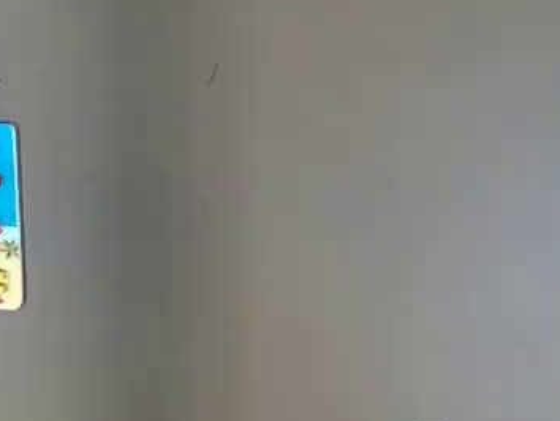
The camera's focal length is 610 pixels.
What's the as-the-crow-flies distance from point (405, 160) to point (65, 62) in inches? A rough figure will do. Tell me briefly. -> Straight-line distance, point (405, 160) to point (65, 62): 13 inches.
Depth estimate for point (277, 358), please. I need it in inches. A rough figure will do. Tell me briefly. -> From the viewpoint of this photo, point (277, 358) is 23 inches away.
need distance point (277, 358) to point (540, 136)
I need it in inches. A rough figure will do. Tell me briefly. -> The straight-line distance between point (277, 358) and point (540, 136) is 13 inches.
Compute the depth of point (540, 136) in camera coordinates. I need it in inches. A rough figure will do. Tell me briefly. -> The z-distance from the camera to point (540, 136) is 22 inches.
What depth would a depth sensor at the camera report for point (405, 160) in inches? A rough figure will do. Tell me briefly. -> Along the camera's viewing axis, point (405, 160) is 22 inches out.
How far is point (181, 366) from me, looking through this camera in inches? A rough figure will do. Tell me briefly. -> Relative to the camera, point (181, 366) sits at a depth of 23 inches.
